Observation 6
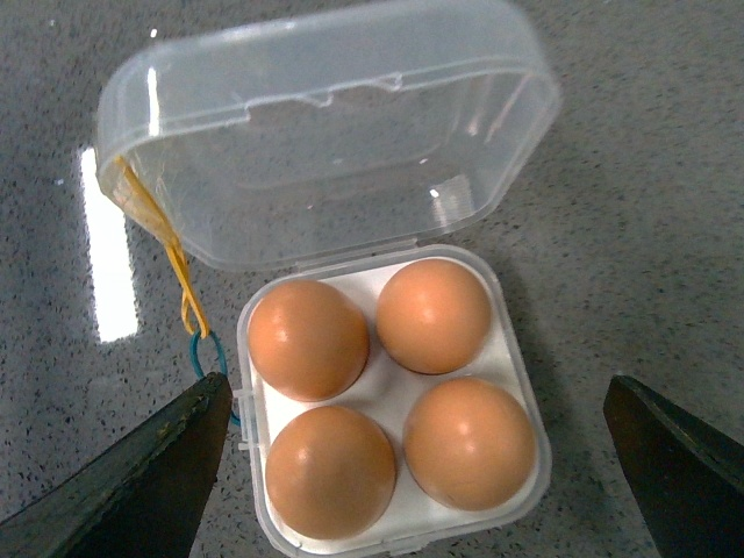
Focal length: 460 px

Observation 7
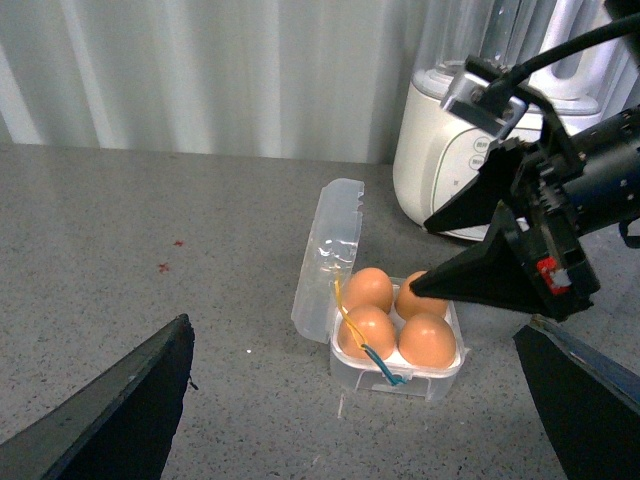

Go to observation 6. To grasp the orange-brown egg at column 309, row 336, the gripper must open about 42 mm.
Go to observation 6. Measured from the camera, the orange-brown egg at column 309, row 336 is 146 mm away.
